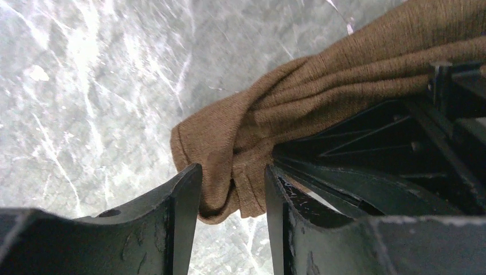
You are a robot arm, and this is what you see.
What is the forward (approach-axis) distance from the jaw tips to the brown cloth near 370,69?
about 1.5 inches
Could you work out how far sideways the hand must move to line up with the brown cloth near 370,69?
right by 3.1 inches
